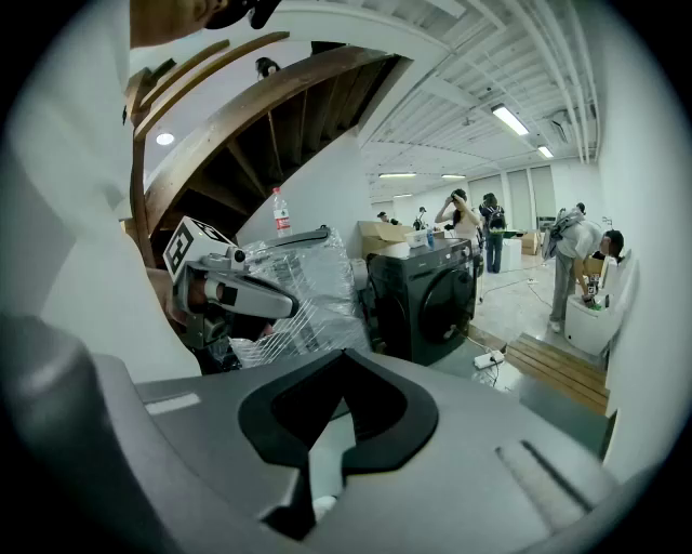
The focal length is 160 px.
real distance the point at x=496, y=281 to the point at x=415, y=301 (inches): 112
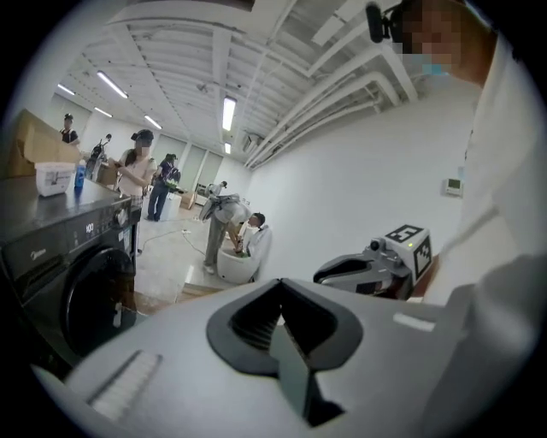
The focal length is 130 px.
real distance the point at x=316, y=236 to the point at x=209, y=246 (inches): 62
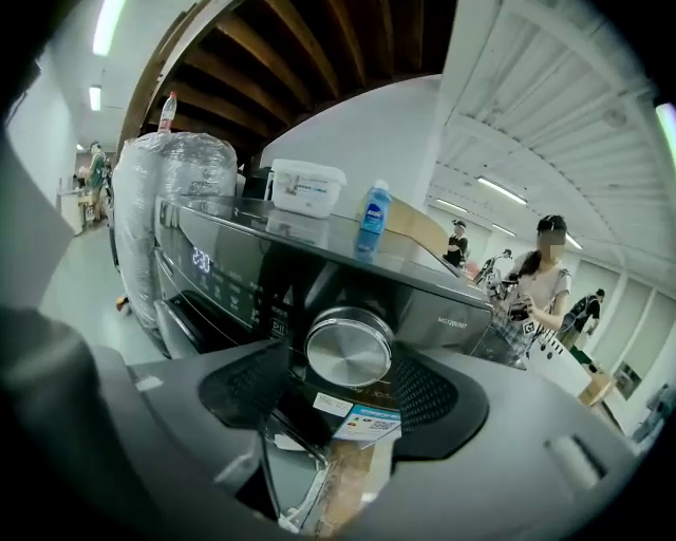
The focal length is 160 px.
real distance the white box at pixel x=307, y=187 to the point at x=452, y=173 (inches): 191
